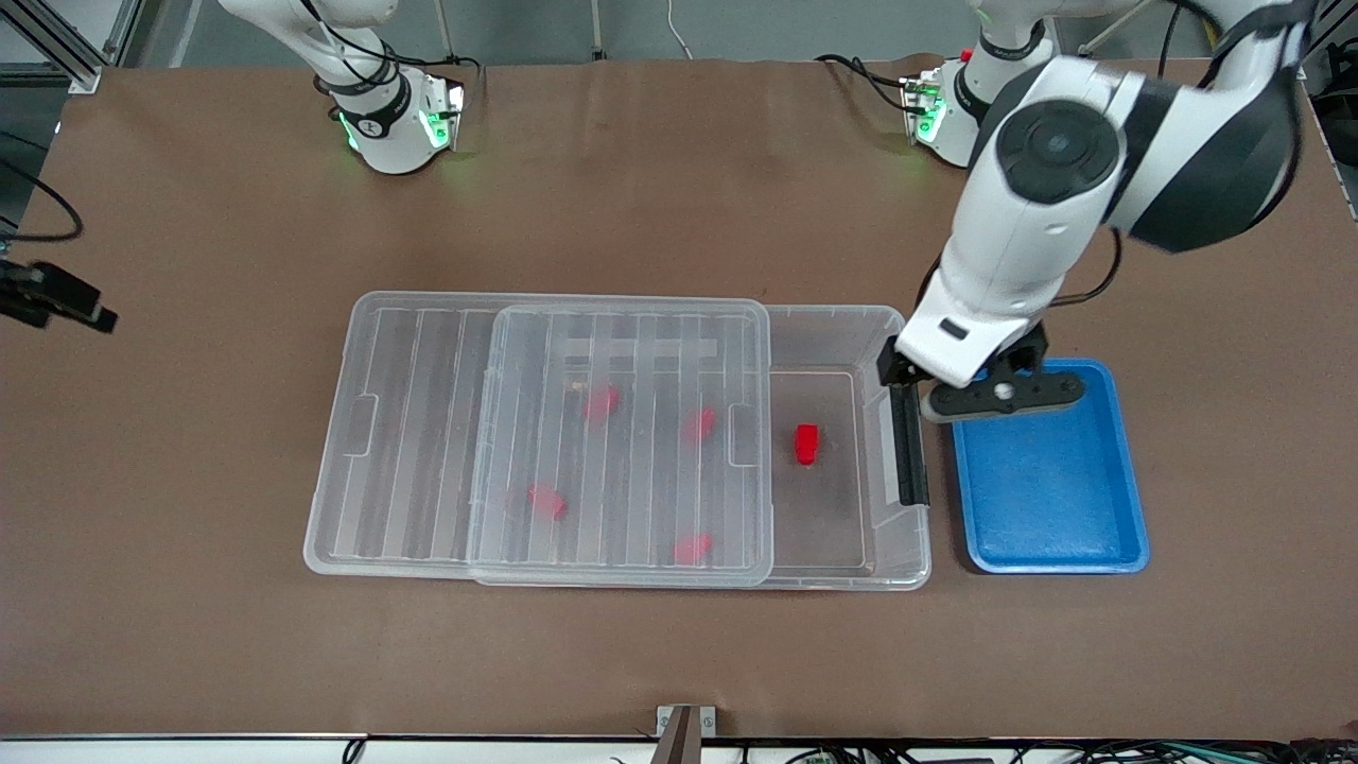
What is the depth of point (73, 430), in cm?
112.7
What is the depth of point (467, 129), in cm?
133.8
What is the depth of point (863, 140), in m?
1.317
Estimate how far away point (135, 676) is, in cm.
99.5
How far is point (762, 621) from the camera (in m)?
1.014
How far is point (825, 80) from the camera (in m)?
1.370
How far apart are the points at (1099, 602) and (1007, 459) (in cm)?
23.4
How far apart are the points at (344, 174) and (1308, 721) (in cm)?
173.4
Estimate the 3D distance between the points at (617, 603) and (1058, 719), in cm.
63.1
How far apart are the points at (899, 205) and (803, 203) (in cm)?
17.2
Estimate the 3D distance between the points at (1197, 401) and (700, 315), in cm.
82.4
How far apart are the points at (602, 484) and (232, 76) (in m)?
1.174
